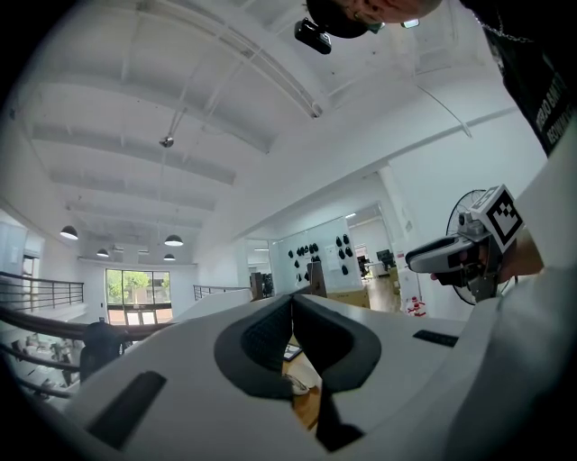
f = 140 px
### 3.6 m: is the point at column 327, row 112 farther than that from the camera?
No

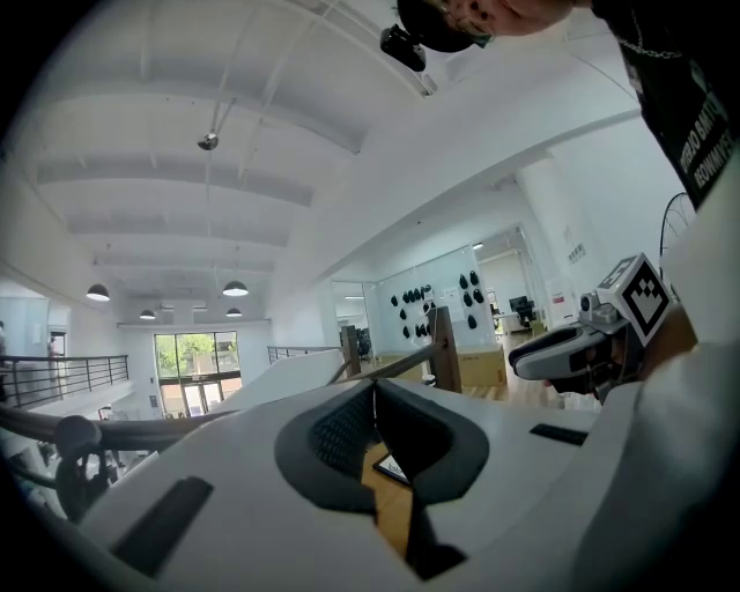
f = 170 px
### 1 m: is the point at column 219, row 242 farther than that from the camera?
Yes

